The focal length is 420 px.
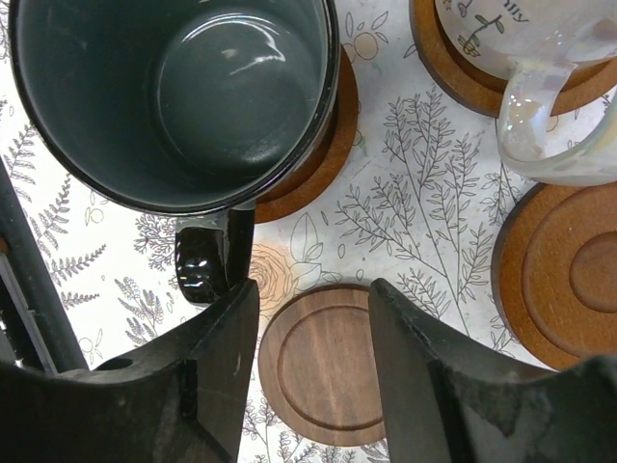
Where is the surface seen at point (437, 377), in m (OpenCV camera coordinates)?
(0.021, 0.024, 0.066)

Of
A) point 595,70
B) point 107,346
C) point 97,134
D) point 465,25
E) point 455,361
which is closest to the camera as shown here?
point 455,361

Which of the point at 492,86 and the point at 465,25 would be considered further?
the point at 492,86

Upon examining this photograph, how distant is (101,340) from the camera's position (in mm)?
230

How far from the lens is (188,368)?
73 mm

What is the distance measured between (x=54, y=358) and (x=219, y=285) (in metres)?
0.170

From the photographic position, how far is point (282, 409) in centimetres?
22.1

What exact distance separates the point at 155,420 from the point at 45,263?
20.8cm

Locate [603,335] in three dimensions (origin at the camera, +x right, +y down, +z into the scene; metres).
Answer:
(0.146, 0.051, 0.201)

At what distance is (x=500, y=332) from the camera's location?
0.214 m

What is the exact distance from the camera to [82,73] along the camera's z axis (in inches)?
5.34

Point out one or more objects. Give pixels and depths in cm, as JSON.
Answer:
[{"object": "empty grey-green mug", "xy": [183, 96], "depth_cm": 19.2}, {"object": "coaster", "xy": [328, 164], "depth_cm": 19.8}]

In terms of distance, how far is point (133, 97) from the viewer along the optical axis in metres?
0.174

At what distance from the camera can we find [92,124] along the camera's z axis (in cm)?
13.7

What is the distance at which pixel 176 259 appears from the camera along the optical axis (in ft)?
0.419

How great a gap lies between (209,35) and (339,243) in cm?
11.5

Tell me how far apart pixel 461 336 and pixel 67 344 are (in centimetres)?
22.6
